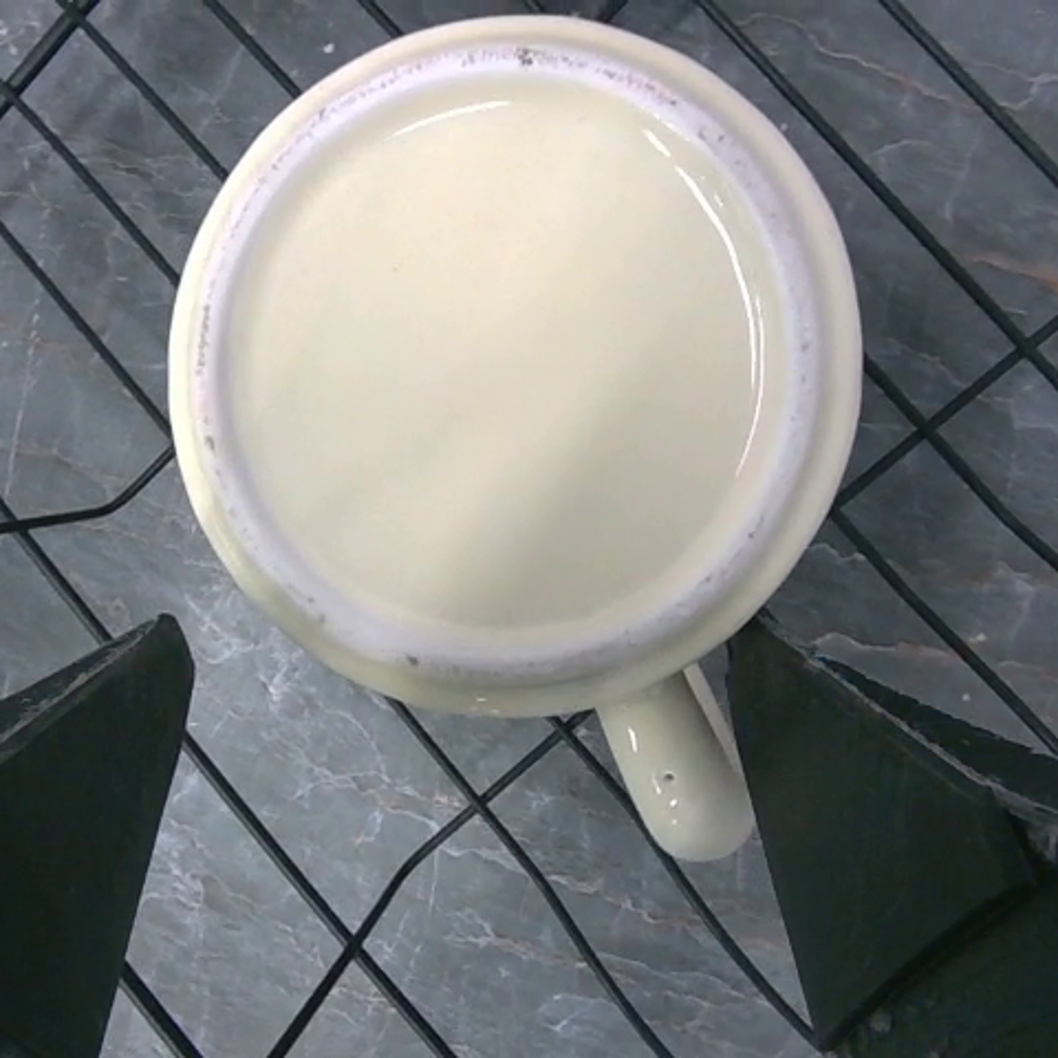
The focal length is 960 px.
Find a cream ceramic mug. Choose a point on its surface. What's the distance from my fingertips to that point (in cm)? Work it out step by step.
Where the fingertips would meet: at (454, 639), depth ≈ 15.0 cm
Cream ceramic mug: at (519, 314), depth ≈ 13.6 cm
Ahead = object depth - fingertip depth = 13.6 - 15.0 = -1.4 cm
Right of the fingertips ≈ 0.9 cm
Down from the fingertips ≈ -4.8 cm
Distance = sqrt(ahead^2 + right^2 + down^2) = sqrt((-1.4)^2 + 0.9^2 + (-4.8)^2) = 5.1 cm
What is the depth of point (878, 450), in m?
0.23
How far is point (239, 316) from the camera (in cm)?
14.3
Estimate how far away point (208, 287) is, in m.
0.14
